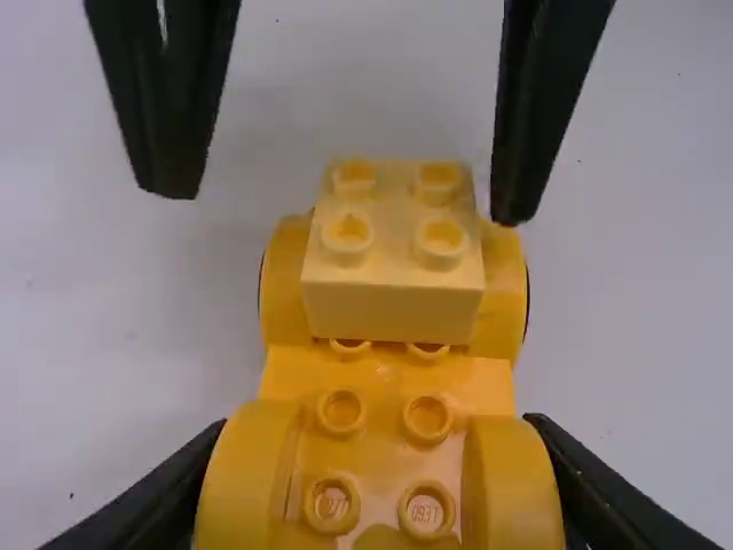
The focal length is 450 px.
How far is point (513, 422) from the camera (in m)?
0.082
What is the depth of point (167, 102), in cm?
7.3
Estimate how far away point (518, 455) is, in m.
0.073
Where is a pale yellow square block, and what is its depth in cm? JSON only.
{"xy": [393, 309], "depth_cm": 8.2}
